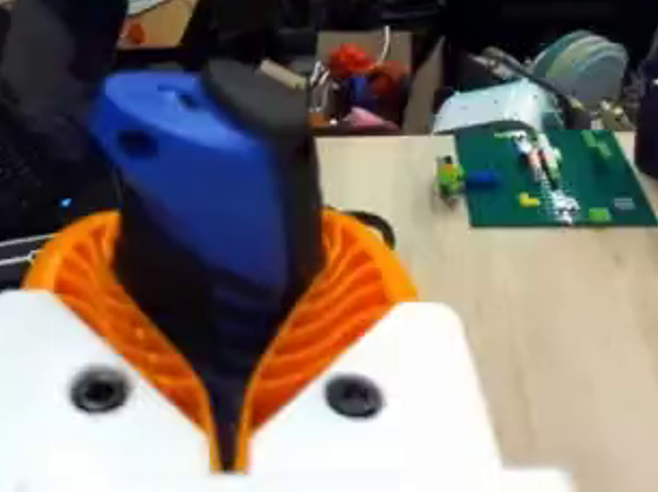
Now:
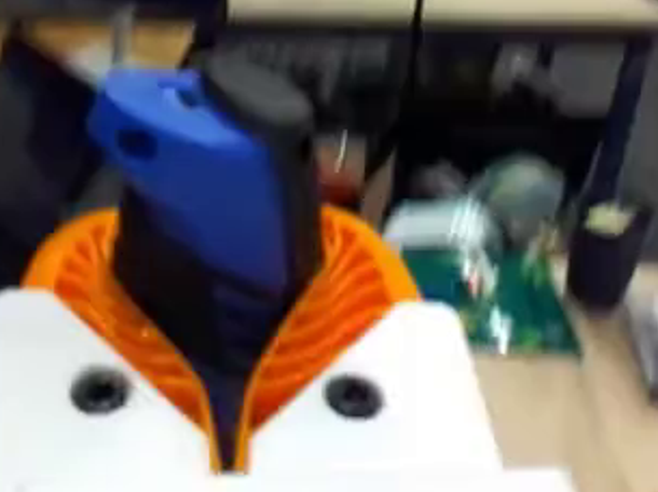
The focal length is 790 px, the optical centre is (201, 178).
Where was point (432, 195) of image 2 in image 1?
[484, 81]
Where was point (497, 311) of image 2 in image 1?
[560, 186]
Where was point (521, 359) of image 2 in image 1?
[587, 228]
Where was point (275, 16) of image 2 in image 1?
out of view
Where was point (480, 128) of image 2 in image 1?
[532, 8]
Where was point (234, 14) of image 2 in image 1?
out of view
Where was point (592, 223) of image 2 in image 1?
out of view
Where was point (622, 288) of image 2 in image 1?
out of view
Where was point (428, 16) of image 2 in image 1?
out of view
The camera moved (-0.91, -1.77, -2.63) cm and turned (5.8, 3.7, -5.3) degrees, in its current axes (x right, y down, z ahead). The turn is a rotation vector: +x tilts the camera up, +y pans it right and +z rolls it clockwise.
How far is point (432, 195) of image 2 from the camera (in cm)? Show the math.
Match in image 1: (484, 81)
Lens distortion: small
With the camera's turn undone = (484, 81) rotated by (-5.8, -3.7, 5.3) degrees = (430, 186)
Shift in y = 186 - 195 = -9 px, too small to triangulate
Depth ≈ 112.2 cm
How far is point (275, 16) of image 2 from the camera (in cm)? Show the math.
Match in image 1: out of view, so can't triangulate
Depth ≈ 220.6 cm
